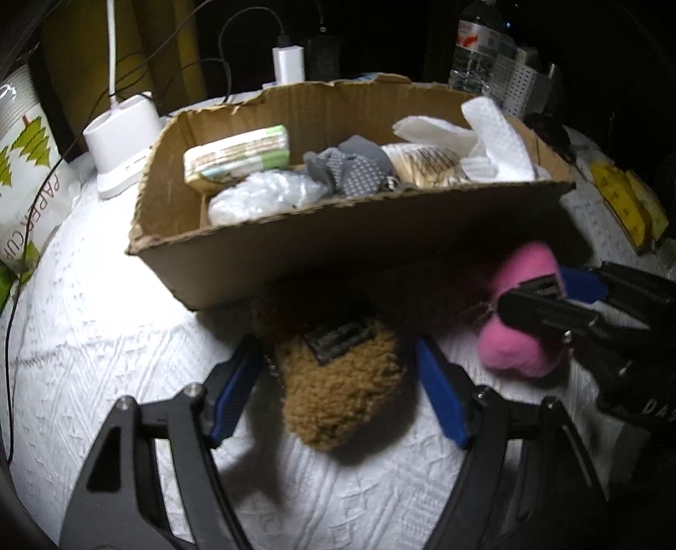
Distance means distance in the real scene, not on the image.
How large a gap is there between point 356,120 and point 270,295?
0.154 m

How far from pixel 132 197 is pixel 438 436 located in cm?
29.9

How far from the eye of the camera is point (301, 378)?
3.59 inches

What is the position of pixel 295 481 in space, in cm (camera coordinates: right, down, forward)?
(-1.8, 9.5, 8.8)

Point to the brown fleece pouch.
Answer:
[342, 380]

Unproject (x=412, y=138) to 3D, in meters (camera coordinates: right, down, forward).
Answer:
(0.054, -0.095, 0.161)

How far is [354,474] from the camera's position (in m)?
0.091

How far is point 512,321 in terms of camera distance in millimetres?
99

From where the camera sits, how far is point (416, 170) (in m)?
0.150

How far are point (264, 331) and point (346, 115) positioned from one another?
16.7 centimetres

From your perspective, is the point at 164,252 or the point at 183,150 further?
the point at 183,150

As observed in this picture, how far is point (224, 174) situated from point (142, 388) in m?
0.133

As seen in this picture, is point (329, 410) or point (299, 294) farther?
point (299, 294)

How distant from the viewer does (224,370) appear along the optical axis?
0.282ft

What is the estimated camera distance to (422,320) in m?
0.133

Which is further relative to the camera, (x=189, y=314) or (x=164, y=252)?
(x=189, y=314)

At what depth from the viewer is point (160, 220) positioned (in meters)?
0.103

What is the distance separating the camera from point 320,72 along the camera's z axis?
0.249 meters
